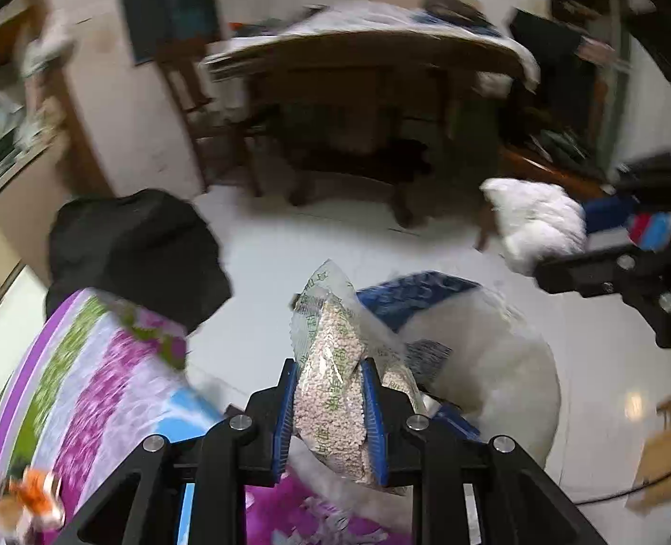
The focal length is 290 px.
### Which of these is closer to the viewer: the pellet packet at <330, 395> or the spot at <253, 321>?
pellet packet at <330, 395>

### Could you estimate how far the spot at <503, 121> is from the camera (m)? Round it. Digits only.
0.94

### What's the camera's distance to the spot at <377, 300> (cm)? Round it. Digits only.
28

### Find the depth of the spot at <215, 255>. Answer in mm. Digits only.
1109

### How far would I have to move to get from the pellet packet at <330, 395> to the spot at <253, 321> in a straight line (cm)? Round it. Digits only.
84

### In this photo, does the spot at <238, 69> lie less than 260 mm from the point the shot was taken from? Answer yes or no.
no

